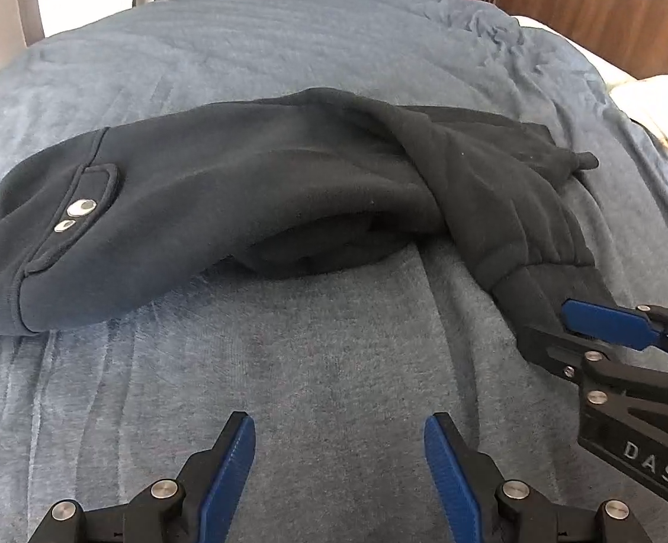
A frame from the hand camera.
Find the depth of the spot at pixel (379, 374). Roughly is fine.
15 cm.
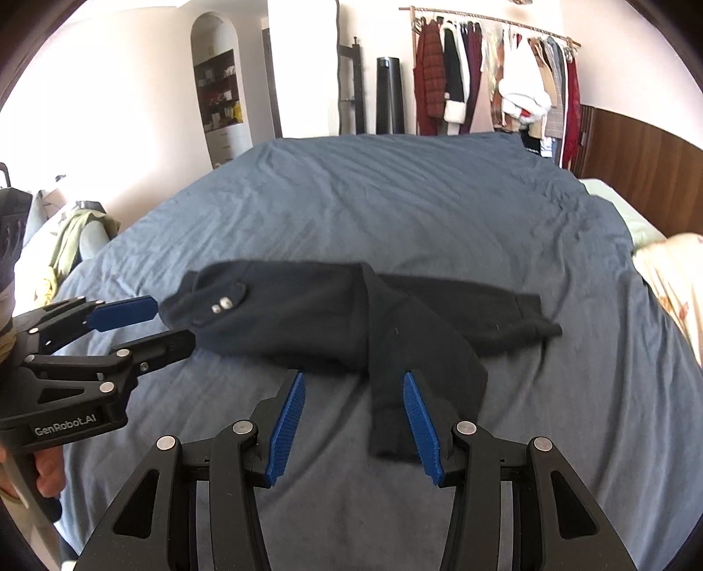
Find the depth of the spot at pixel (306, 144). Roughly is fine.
117 cm.
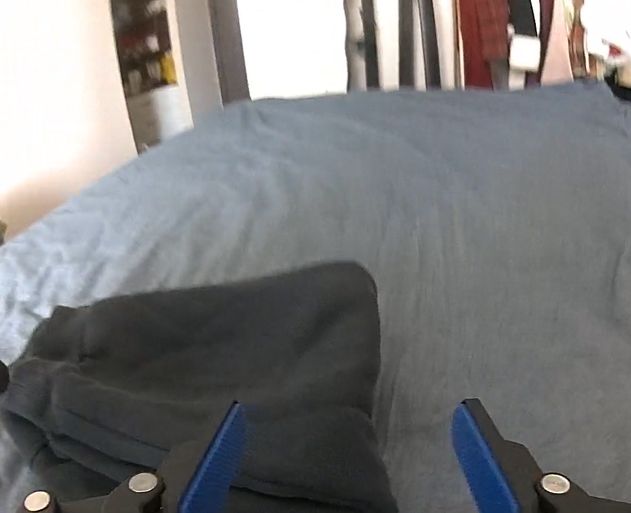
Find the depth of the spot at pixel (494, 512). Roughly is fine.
6 cm.
